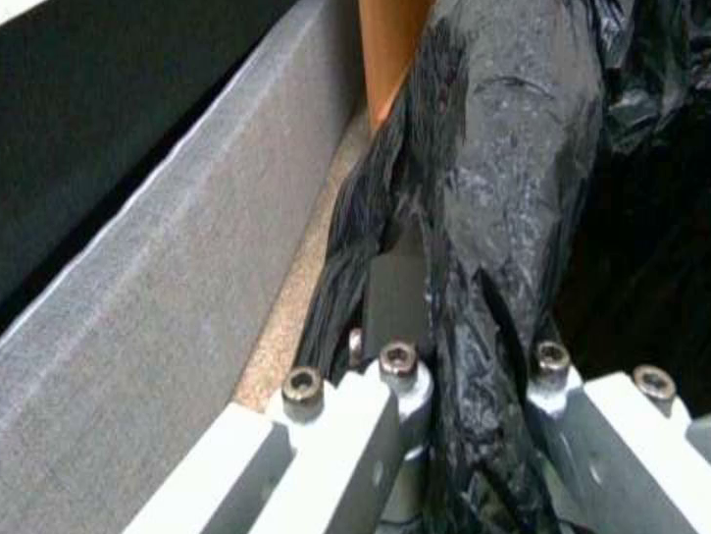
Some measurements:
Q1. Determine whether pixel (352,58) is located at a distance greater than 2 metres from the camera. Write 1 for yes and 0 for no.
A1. 0

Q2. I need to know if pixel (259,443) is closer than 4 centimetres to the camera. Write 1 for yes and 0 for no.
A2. 0

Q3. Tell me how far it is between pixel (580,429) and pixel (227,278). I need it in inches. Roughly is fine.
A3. 17 inches.

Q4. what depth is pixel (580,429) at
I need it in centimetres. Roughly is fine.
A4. 9 centimetres.

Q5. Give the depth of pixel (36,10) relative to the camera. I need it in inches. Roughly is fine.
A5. 12 inches.

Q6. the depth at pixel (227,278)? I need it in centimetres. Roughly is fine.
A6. 48 centimetres.

